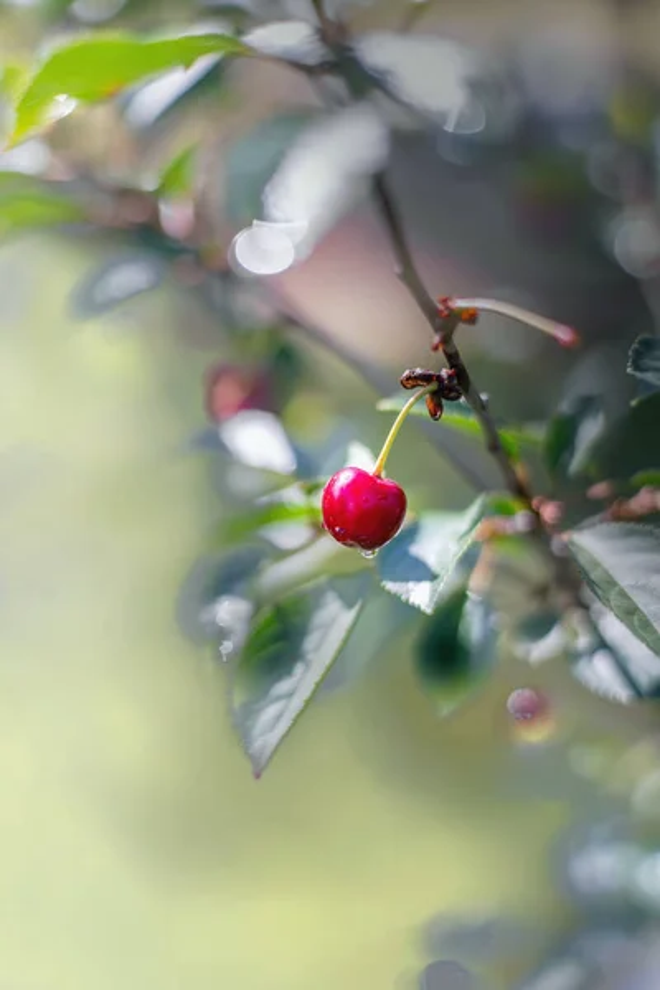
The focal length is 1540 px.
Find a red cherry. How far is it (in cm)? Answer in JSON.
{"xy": [362, 509], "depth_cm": 35.9}
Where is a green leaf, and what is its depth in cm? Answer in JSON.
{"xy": [106, 70], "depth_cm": 35.8}
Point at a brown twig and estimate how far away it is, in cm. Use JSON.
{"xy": [443, 335], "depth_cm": 32.7}
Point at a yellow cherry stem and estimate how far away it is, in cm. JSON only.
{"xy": [398, 426], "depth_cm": 35.4}
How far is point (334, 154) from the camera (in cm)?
38.0
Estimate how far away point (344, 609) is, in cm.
40.2
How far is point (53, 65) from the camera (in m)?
0.349
